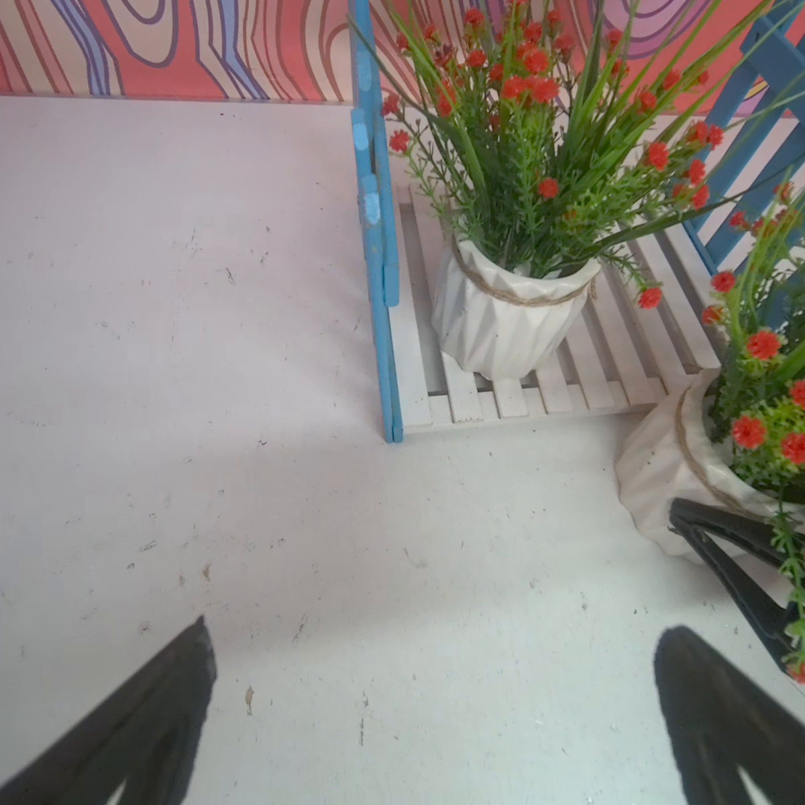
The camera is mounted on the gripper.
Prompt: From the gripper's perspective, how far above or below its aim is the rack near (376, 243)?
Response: Up by 62 mm.

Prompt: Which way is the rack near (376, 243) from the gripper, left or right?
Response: Left.

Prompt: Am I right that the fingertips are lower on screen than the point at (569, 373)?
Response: Yes.

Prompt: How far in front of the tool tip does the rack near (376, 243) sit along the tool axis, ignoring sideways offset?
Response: Roughly 101 mm.

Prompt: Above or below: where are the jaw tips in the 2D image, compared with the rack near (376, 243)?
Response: Below.

